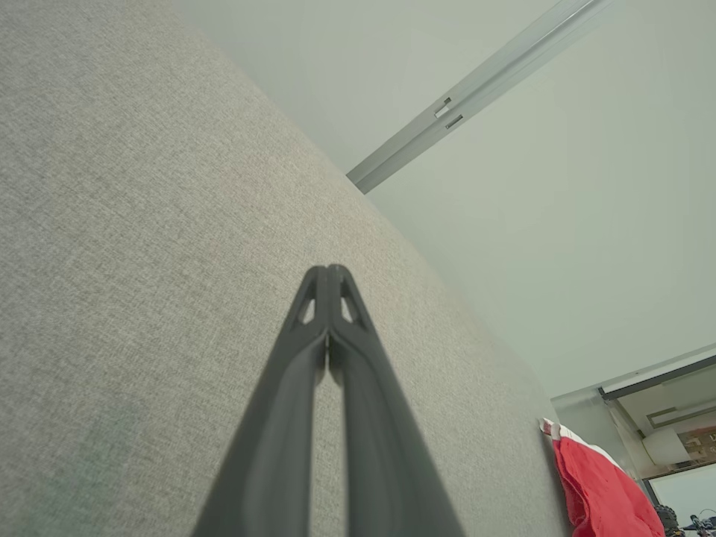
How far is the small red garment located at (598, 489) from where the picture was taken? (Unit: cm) It's roughly 45.2 centimeters from the lens.
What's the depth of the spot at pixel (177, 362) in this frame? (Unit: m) Roughly 0.161 meters from the viewpoint.
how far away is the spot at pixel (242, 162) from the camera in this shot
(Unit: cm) That's 27.1 centimeters.
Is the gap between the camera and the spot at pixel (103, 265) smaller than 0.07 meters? No.
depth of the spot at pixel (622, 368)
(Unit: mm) Looks like 1142 millimeters.
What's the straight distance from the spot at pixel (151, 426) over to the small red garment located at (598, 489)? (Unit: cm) Roughly 51.7 centimeters.
